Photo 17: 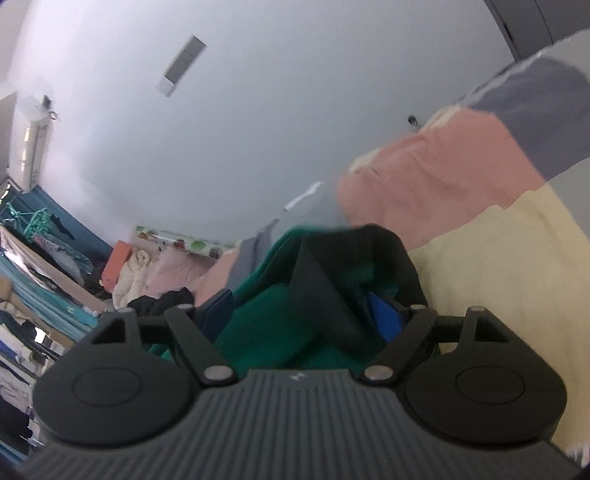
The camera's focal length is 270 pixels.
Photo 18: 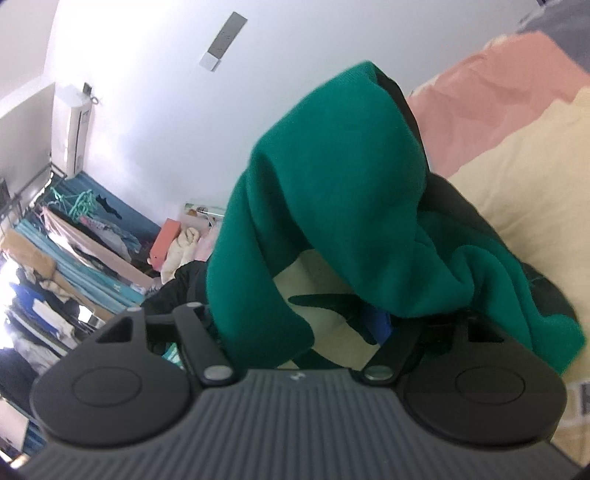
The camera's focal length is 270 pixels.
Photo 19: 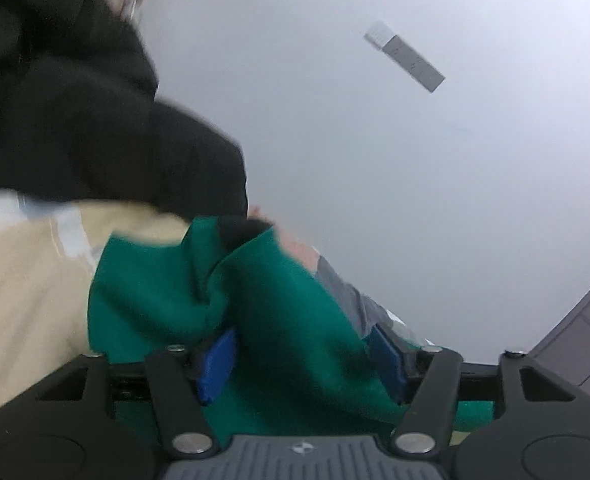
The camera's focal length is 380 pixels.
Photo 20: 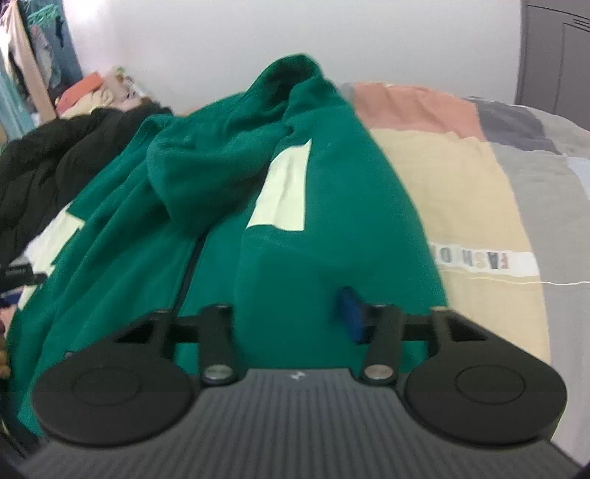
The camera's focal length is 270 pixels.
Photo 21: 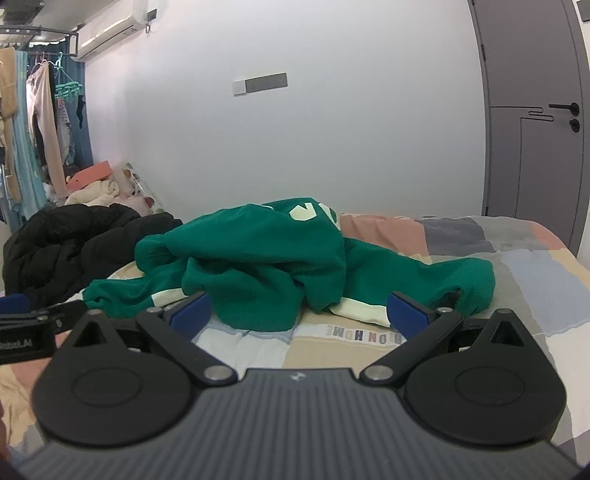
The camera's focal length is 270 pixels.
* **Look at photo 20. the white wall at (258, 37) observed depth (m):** 1.18
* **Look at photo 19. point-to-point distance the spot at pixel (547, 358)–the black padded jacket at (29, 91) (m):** 1.87
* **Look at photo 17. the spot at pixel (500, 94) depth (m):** 0.23
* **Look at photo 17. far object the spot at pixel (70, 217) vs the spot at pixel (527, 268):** spot at pixel (70, 217)
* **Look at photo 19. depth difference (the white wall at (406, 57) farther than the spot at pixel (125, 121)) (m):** 0.89
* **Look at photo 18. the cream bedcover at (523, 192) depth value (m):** 0.16
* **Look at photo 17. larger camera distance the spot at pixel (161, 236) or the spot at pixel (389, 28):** spot at pixel (161, 236)
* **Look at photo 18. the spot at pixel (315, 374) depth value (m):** 0.06
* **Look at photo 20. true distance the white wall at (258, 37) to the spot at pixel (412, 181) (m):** 1.35
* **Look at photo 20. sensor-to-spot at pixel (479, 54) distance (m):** 0.99
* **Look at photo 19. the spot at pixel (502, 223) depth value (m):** 1.35
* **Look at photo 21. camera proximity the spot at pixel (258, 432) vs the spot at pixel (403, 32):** spot at pixel (258, 432)
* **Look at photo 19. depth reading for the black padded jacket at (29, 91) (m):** 0.27
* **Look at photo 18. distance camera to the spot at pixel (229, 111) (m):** 1.31
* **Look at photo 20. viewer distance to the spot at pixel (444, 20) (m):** 0.93
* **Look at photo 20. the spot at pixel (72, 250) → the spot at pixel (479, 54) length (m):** 1.73
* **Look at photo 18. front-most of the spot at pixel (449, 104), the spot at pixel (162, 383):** spot at pixel (162, 383)
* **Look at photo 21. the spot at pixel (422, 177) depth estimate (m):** 1.54
